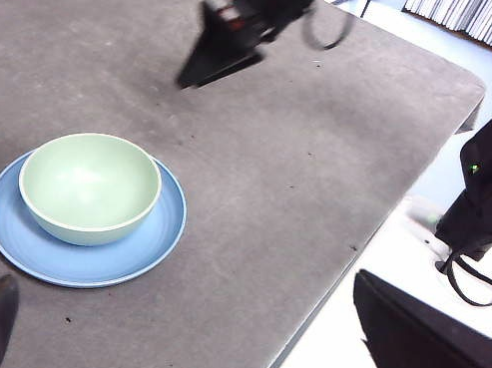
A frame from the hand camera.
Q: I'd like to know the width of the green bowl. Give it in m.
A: 0.138 meters or so.
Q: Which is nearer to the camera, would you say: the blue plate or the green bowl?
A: The blue plate is nearer the lens.
